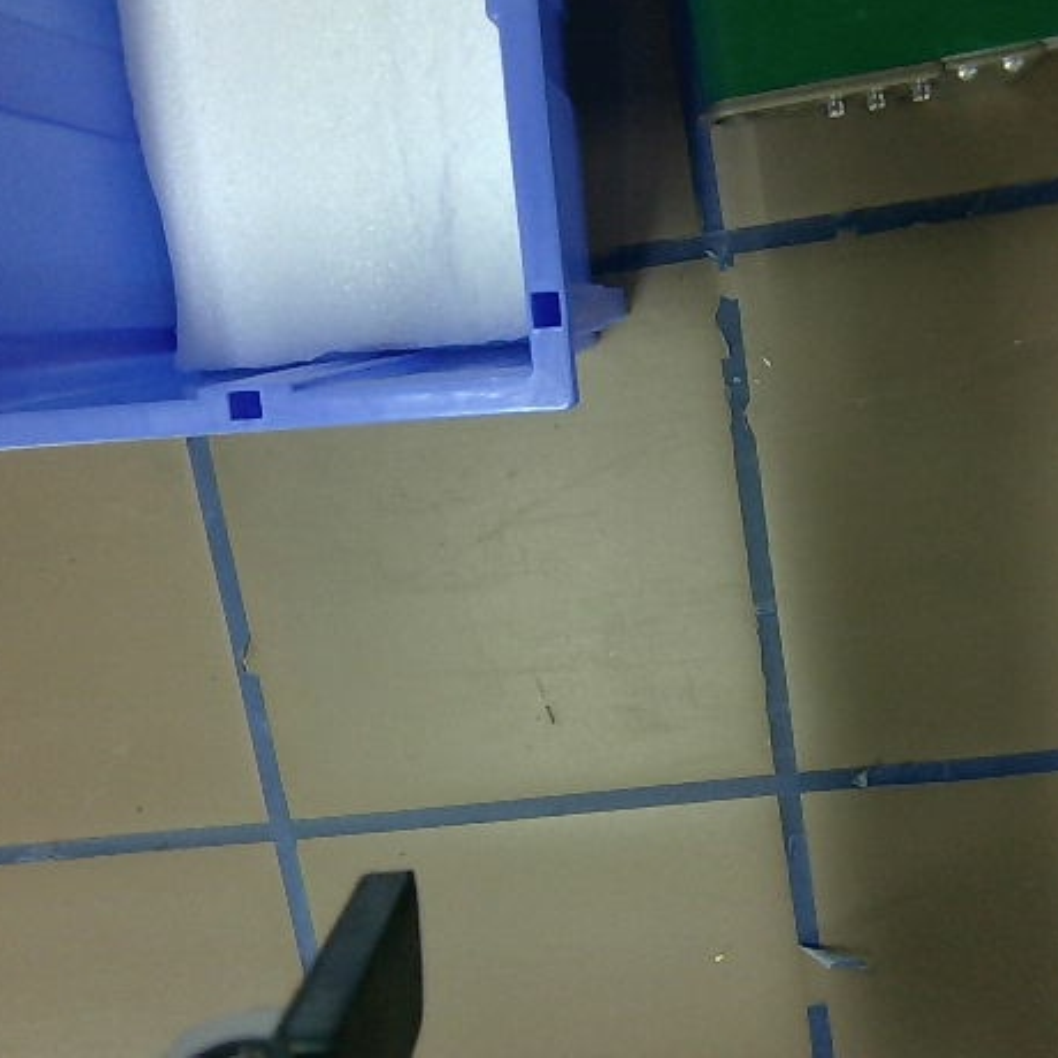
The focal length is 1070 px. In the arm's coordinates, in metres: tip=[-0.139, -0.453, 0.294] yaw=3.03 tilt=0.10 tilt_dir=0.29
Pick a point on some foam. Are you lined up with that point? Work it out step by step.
Foam: at (320, 113)
Spot straight below the gripper: (748, 539)
Gap right in the picture ≈ -0.158 m
Gap up in the picture ≈ 0.171 m
Picture right, in the arm's axes = (cos(yaw), sin(yaw)) = (cos(3.03), sin(3.03)) = (-0.994, 0.111)
Picture up, in the arm's axes = (-sin(yaw), cos(yaw)) = (-0.111, -0.994)
Move = gap right * picture right + gap up * picture up = -0.158 * (-0.994, 0.111) + 0.171 * (-0.111, -0.994) = (0.138, -0.188) m
Goal = tip + move = (-0.139, -0.453) + (0.138, -0.188) = (-0.001, -0.641) m
Distance to move = sqrt(0.138^2 + (-0.188)^2) = 0.233 m
Lined up (within 0.02 m)? 0.233 >= 0.02, so no
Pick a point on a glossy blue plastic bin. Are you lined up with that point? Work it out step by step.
Glossy blue plastic bin: at (35, 219)
Spot straight below the gripper: (748, 539)
Gap right in the picture ≈ -0.236 m
Gap up in the picture ≈ 0.130 m
Picture right, in the arm's axes = (cos(yaw), sin(yaw)) = (cos(3.03), sin(3.03)) = (-0.994, 0.111)
Picture up, in the arm's axes = (-sin(yaw), cos(yaw)) = (-0.111, -0.994)
Move = gap right * picture right + gap up * picture up = -0.236 * (-0.994, 0.111) + 0.130 * (-0.111, -0.994) = (0.220, -0.155) m
Goal = tip + move = (-0.139, -0.453) + (0.220, -0.155) = (0.081, -0.608) m
Distance to move = sqrt(0.220^2 + (-0.155)^2) = 0.269 m
Lined up (within 0.02 m)? 0.269 >= 0.02, so no
